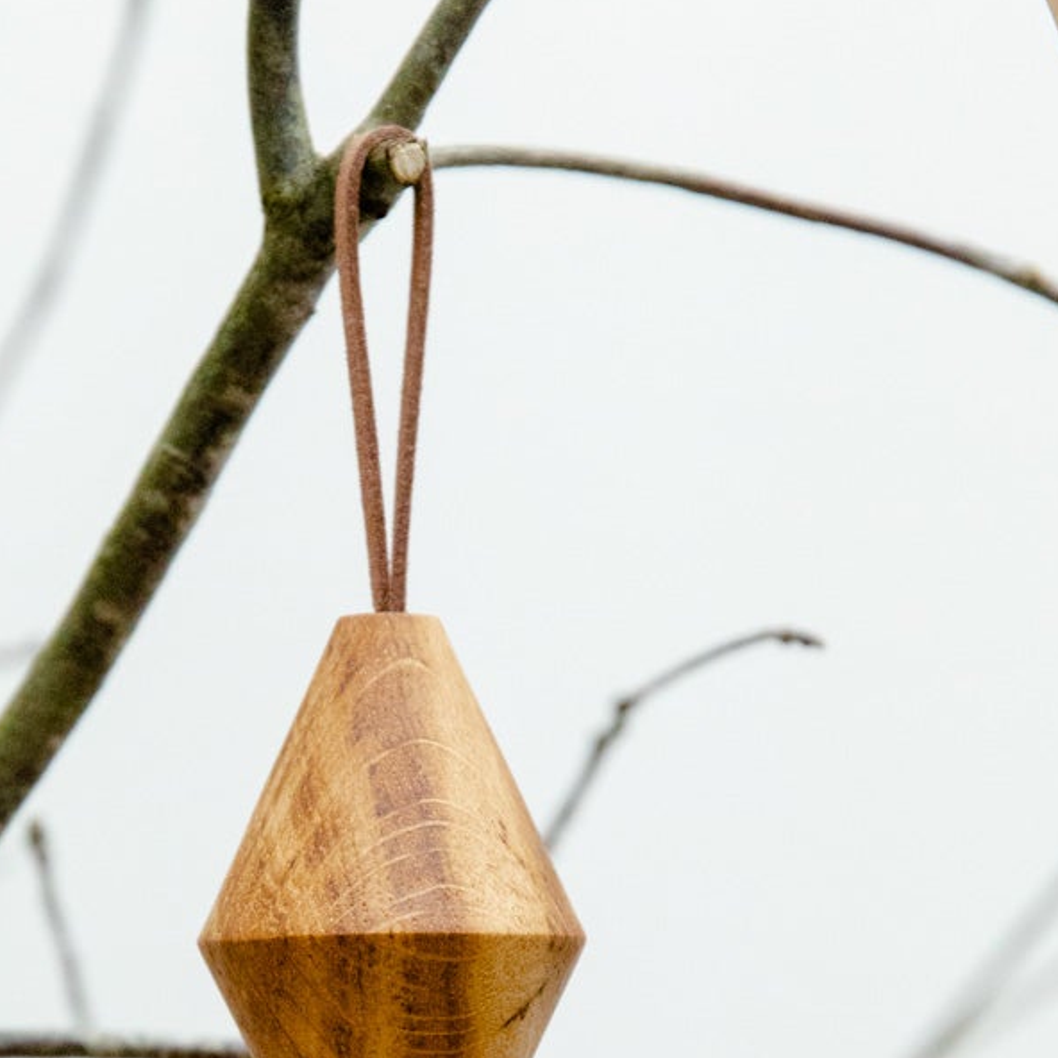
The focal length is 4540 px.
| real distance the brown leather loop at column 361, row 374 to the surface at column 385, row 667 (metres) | 0.033 |
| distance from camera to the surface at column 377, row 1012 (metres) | 0.501 |
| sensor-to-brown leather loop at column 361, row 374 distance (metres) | 0.514 |
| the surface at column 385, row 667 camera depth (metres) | 0.515 |
